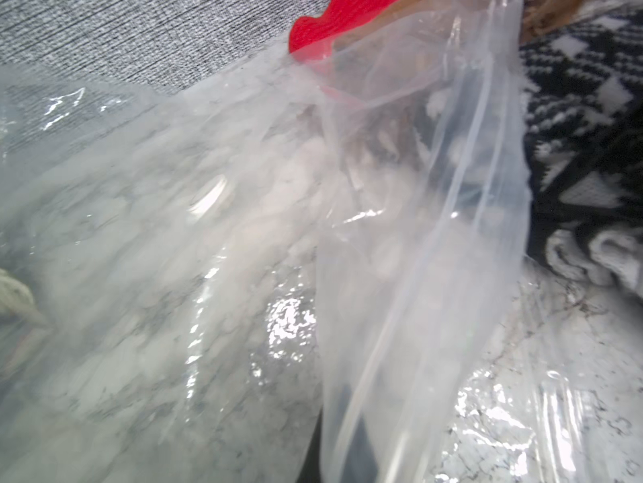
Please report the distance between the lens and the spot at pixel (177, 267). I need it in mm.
234 millimetres.
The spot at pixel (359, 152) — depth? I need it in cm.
I'd say 25.1 centimetres.
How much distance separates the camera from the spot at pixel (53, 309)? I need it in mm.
Depth: 249 millimetres.
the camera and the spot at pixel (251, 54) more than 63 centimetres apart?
No.
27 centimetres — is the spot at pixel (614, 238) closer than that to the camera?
Yes.
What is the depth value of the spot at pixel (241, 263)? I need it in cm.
Roughly 22.1 centimetres from the viewpoint.
